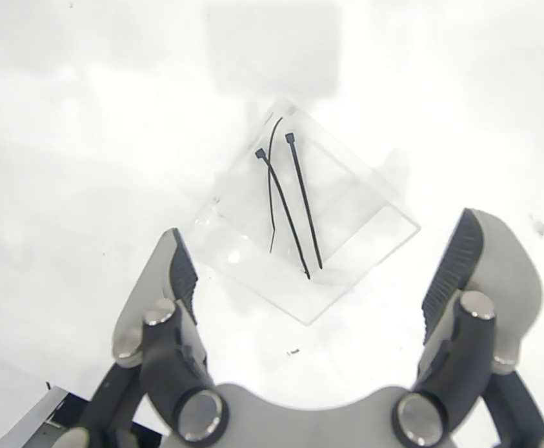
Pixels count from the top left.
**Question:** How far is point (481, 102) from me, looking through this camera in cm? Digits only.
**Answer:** 13.7

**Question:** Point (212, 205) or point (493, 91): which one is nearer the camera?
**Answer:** point (493, 91)

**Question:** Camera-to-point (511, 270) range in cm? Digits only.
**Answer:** 7.1

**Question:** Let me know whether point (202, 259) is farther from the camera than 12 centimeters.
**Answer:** Yep

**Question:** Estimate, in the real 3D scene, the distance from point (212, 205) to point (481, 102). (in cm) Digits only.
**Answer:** 16.8

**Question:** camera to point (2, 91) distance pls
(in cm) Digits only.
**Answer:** 18.2

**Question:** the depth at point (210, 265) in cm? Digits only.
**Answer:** 21.9

